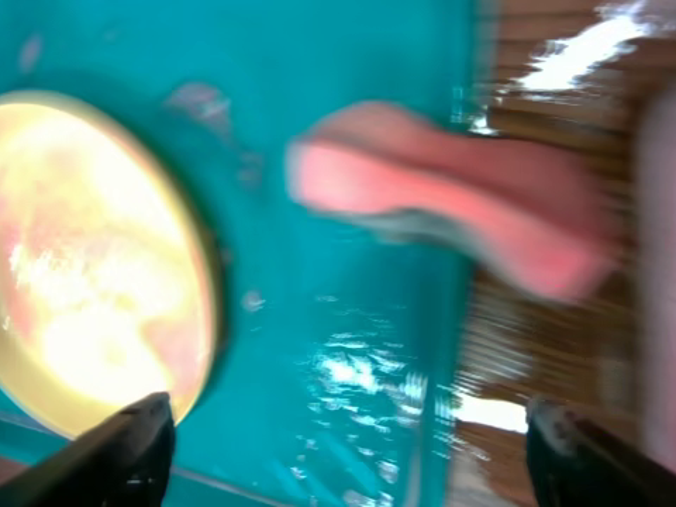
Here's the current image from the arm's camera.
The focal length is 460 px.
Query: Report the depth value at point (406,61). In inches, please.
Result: 6.7 inches
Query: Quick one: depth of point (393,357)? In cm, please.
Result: 20.4 centimeters
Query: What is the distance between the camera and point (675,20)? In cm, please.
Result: 14.0 centimeters
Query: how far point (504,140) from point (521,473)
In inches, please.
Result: 5.7 inches
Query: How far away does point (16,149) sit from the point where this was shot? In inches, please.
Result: 9.7 inches
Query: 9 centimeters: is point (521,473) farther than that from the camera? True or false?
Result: True
